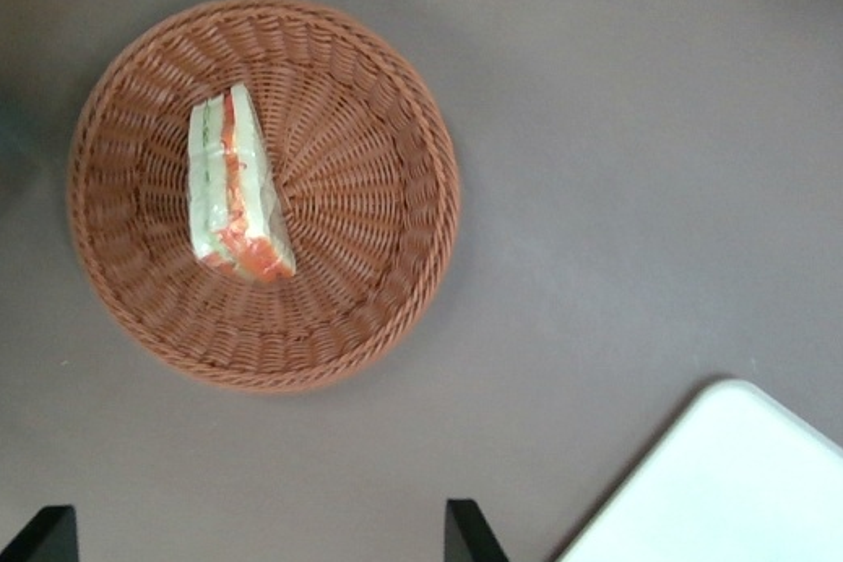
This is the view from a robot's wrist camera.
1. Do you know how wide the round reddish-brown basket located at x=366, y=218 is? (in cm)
29.1 cm
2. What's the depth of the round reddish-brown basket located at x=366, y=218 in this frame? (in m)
0.510 m
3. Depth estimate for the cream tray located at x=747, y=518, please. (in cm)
56.0 cm
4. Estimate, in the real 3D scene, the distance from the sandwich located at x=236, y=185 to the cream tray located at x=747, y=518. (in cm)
53.0 cm
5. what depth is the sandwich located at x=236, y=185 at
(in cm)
41.7 cm
